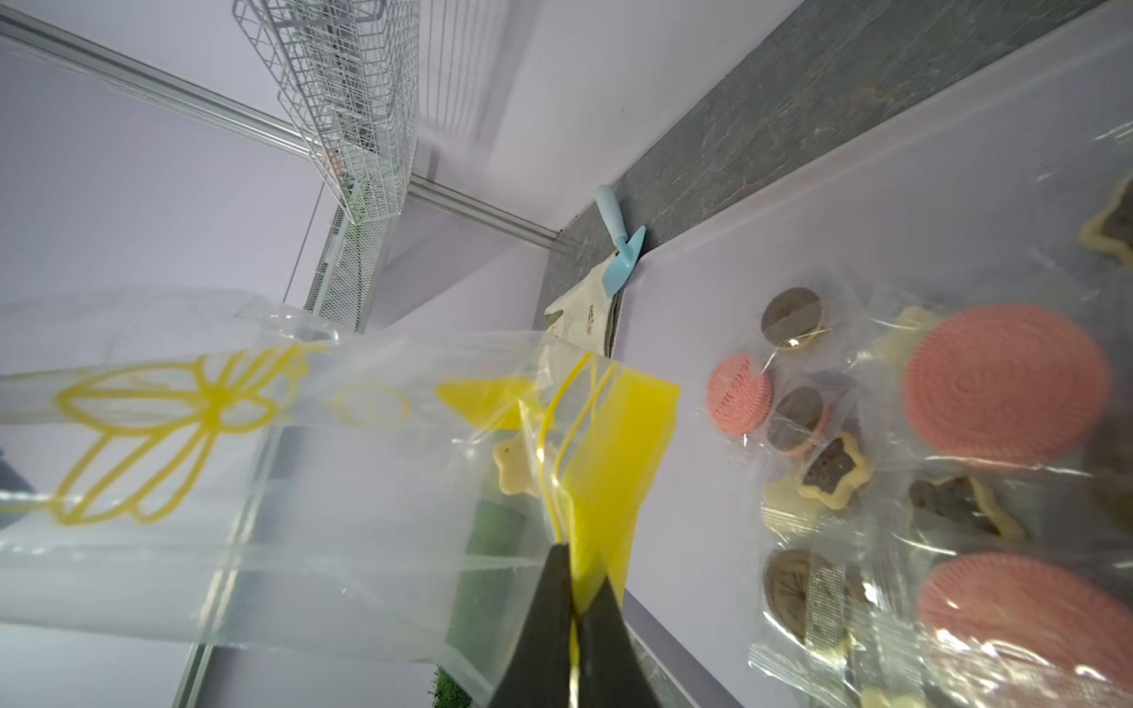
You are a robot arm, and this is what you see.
Q1. Verify: width of the pink cookie at 737,399 > 9cm?
A1. no

